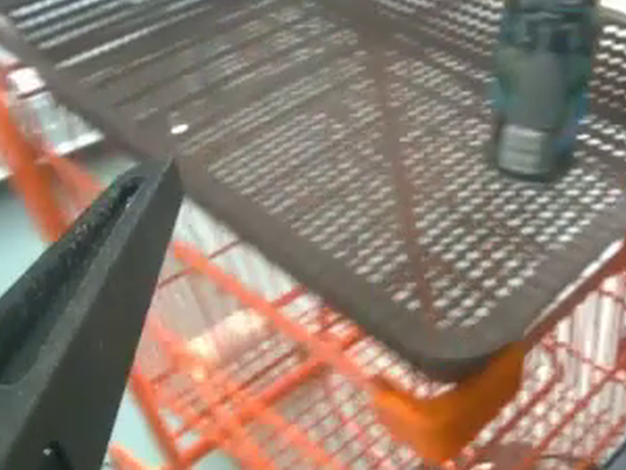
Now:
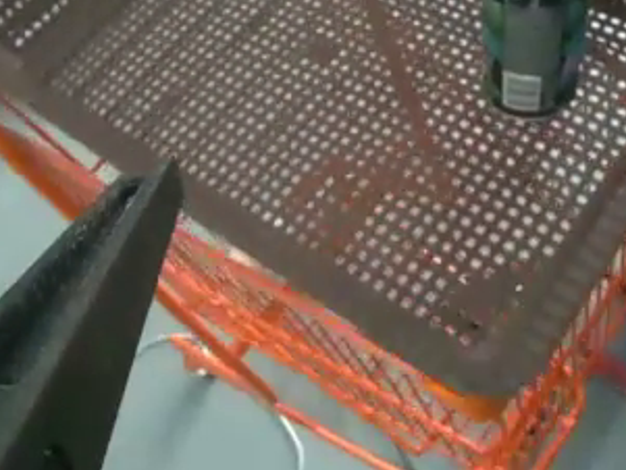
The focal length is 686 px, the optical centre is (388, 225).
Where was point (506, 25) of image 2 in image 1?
[515, 73]
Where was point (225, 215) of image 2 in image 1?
[215, 185]
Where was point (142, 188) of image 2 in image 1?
on the gripper
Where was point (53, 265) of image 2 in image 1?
on the gripper
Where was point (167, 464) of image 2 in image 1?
out of view
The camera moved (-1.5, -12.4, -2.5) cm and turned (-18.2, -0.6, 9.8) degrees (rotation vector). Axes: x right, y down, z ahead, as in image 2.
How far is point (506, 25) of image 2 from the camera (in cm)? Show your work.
Match in image 1: (515, 73)
Lens distortion: small
Corrected for the turn = (515, 73) rotated by (18.2, 0.6, -9.8) degrees = (489, -206)
Shift in y = -206 − 25 = -231 px
Pixels from centre = -206 − 225 = -431 px
Depth = (focal length × move down − pixels from centre × move ahead) ÷ shift = (686 × (-12.4) − (-431) × (-2.5)) ÷ (-231) = (-8506.4 − 1077.5) ÷ (-231) = -9583.9 ÷ (-231) = 41.5 cm
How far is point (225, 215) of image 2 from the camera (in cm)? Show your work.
Match in image 1: (215, 185)
Lens distortion: small
Corrected for the turn = (215, 185) rotated by (18.2, 0.6, -9.8) degrees = (188, -11)
Shift in y = -11 − 215 = -226 px
Pixels from centre = -11 − 225 = -236 px
Depth = (focal length × move down − pixels from centre × move ahead) ÷ shift = (686 × (-12.4) − (-236) × (-2.5)) ÷ (-226) = (-8506.4 − 590) ÷ (-226) = -9096.4 ÷ (-226) = 40.2 cm
